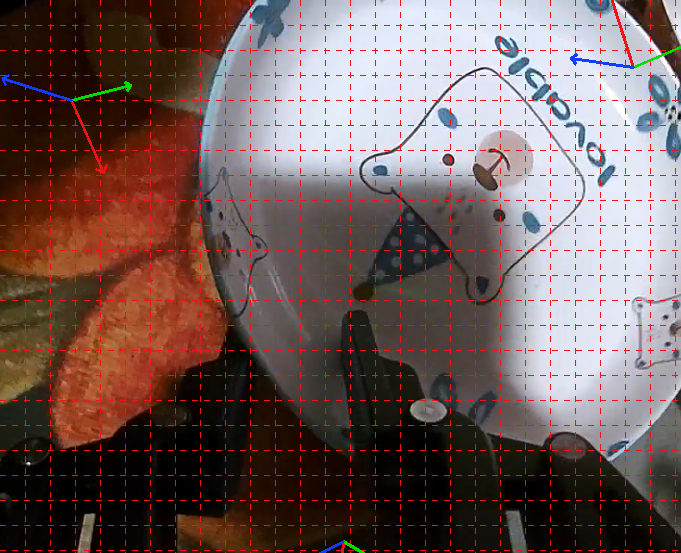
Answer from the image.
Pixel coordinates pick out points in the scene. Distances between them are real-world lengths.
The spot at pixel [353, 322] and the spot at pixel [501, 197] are 7.1 cm apart.
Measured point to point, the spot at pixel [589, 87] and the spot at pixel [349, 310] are 13.2 cm apart.
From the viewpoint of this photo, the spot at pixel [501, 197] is 14.9 cm away.
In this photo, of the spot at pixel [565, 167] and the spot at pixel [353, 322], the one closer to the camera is the spot at pixel [353, 322].
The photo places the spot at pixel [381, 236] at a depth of 13.9 cm.
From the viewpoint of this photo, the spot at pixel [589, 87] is 15.7 cm away.
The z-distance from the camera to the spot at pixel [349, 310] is 13.3 cm.
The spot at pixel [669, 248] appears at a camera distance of 14.6 cm.
